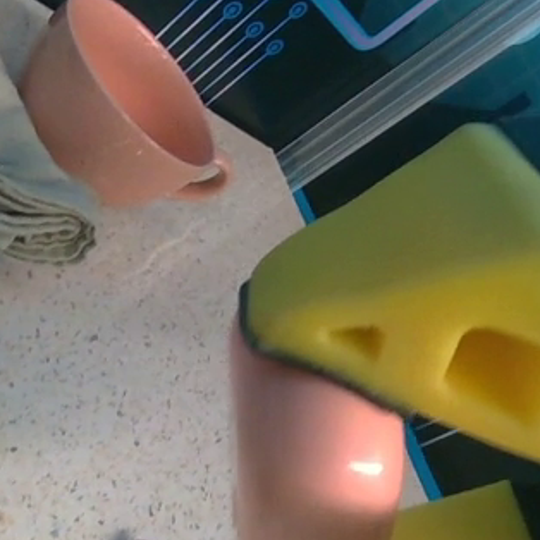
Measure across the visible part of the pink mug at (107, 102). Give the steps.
Physical span ≈ 14.2 cm
Edges: (42, 37), (202, 197)
Span in the image = sqrt((202 - 42)^2 + (197 - 37)^2) = 226 px
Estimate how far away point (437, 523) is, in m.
0.122
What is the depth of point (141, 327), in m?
0.400
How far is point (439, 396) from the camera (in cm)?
7.2
